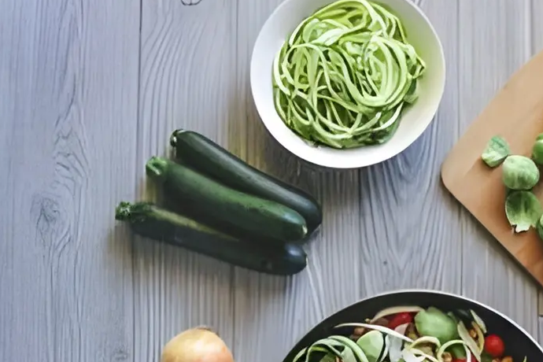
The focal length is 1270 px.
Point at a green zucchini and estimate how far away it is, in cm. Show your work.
Position in the image: (210, 241)
Opposite edges: (116, 210), (304, 267)
Size in the image = sqrt((304 - 116)^2 + (267 - 210)^2) = 196 px
Real size: about 18.1 cm
Distance = focal length * real size / size in the image = 1270 * 18.1 / 196 = 117.3 cm
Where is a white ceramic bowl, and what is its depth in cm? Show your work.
Position in the image: (414, 36)
Opposite edges: (253, 51), (442, 89)
Size in the image = sqrt((442 - 253)^2 + (89 - 51)^2) = 193 px
Real size: about 17.3 cm
Distance = focal length * real size / size in the image = 1270 * 17.3 / 193 = 113.8 cm
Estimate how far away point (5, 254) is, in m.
1.207
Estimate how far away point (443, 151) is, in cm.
118.1
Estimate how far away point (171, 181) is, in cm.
116.3
